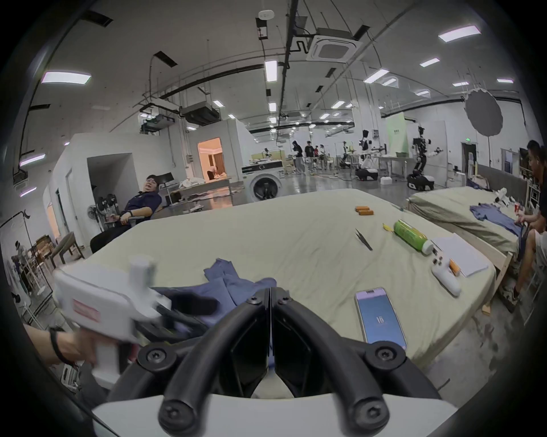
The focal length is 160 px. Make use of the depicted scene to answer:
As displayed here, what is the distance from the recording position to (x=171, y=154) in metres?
5.828

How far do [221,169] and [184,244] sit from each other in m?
7.182

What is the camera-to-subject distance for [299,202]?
104.3 centimetres

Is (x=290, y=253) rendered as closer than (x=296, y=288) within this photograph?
No

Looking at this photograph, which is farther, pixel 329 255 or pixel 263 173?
pixel 263 173

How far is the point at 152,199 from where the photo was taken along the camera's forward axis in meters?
1.535

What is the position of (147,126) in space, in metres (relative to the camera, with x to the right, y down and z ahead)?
(-4.939, -3.607, 4.345)

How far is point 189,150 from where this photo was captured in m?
6.391

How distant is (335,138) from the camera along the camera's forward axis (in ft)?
24.222

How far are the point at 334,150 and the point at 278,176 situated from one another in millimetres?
6826

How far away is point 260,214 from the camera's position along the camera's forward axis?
3.053ft

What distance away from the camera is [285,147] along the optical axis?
308.44 inches

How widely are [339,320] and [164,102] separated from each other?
19.251 ft

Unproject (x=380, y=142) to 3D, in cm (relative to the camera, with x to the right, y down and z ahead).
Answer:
(462.4, -332.8, 552.3)

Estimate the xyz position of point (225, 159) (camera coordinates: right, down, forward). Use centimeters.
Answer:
(-217.7, -265.0, 675.1)

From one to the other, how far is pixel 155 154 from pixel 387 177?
26.654 feet

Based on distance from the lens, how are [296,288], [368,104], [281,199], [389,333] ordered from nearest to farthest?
[389,333], [296,288], [281,199], [368,104]

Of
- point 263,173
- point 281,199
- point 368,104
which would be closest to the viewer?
point 281,199

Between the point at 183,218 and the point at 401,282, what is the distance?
1.327m

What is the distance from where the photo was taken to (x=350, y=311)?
0.264 meters

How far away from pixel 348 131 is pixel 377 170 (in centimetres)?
427.1

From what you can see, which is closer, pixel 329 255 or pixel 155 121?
pixel 329 255

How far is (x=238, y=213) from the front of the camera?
3.335ft
